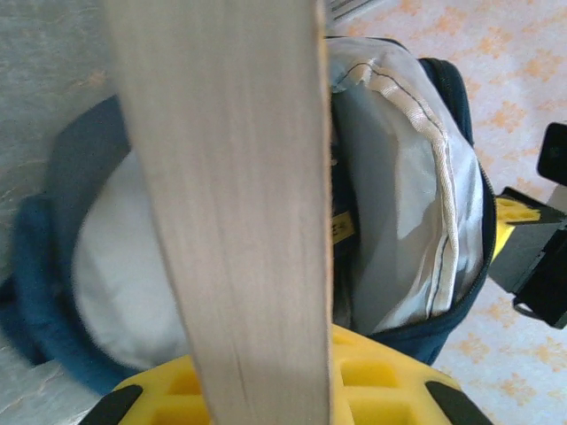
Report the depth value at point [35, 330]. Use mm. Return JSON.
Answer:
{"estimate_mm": 228}
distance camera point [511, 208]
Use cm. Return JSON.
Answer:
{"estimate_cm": 24.8}
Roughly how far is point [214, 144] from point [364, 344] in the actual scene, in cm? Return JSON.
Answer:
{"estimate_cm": 5.6}
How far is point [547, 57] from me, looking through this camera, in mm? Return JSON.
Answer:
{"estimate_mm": 586}
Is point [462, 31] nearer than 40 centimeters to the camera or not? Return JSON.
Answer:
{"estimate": false}
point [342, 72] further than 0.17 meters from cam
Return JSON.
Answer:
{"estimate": true}
